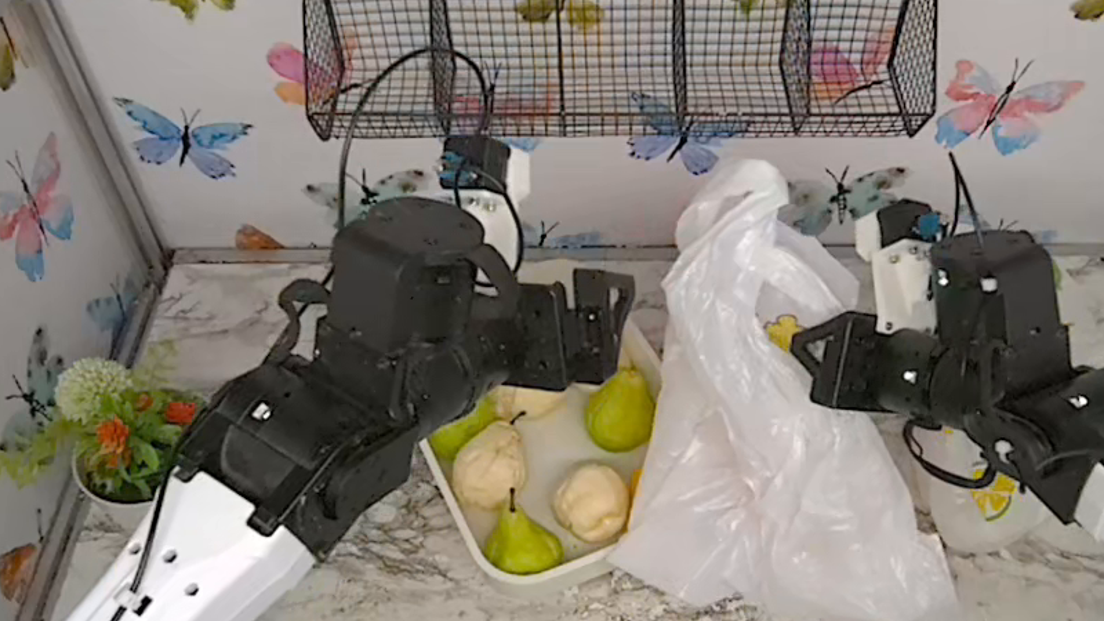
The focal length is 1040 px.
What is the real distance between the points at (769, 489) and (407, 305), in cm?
39.9
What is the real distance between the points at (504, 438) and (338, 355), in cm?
50.0
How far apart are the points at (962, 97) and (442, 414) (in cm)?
80.2
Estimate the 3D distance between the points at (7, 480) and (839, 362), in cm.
71.3
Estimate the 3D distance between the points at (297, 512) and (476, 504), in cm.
52.8
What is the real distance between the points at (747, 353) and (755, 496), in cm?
11.4
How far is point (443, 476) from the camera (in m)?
0.968
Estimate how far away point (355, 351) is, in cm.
49.3
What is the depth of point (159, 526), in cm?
44.0
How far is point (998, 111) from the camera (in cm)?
112.6
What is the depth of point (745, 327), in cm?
77.3
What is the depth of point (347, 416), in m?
0.478
